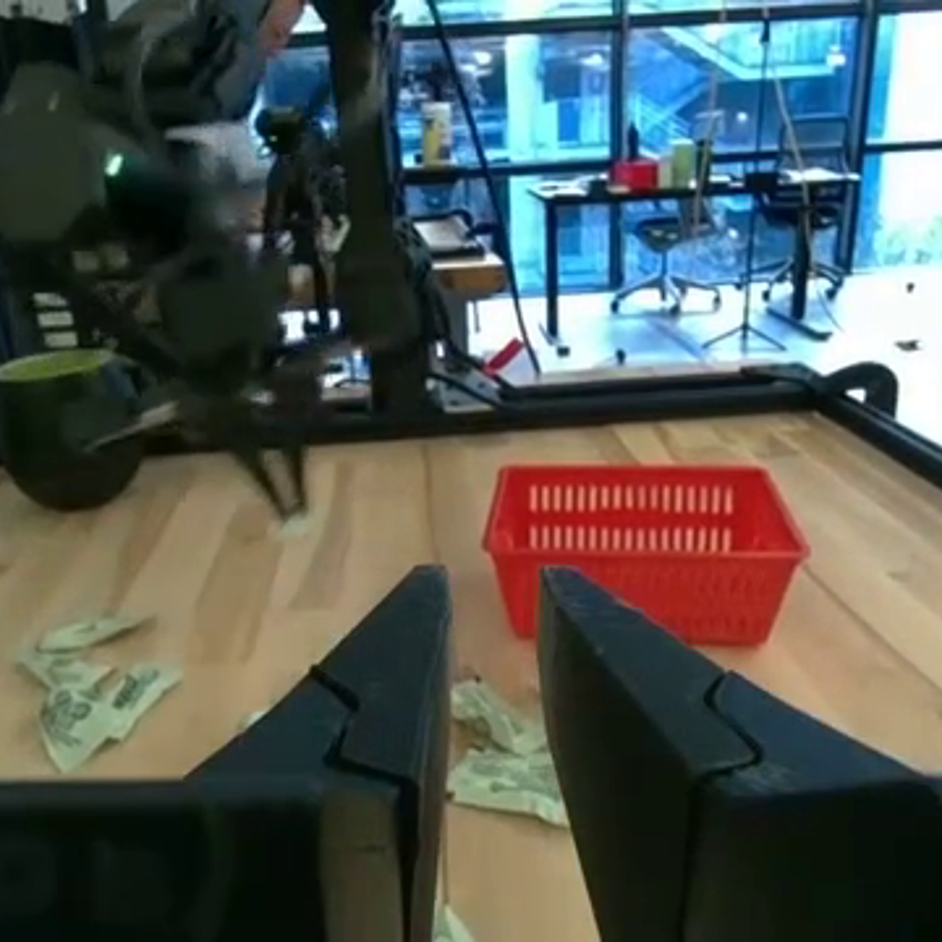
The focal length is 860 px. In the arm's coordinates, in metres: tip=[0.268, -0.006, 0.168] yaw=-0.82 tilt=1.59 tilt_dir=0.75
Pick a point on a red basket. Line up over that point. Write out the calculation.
Red basket: at (663, 524)
Spot straight below the gripper: below the picture
Error right in the picture ≈ 0.113 m
Error up in the picture ≈ 0.363 m
Picture right, in the arm's axes = (cos(yaw), sin(yaw)) = (cos(-0.82), sin(-0.82)) = (0.682, -0.731)
Picture up, in the arm's axes = (-sin(yaw), cos(yaw)) = (0.731, 0.682)
Move = error right · picture right + error up · picture up = 0.113 · (0.682, -0.731) + 0.363 · (0.731, 0.682) = (0.342, 0.165) m
Target = tip + move = (0.268, -0.006) + (0.342, 0.165) = (0.610, 0.159) m
Length of the move = √(0.342² + 0.165²) = 0.380 m
Lined up already (within 0.02 m)? 0.380 ≥ 0.02, so no
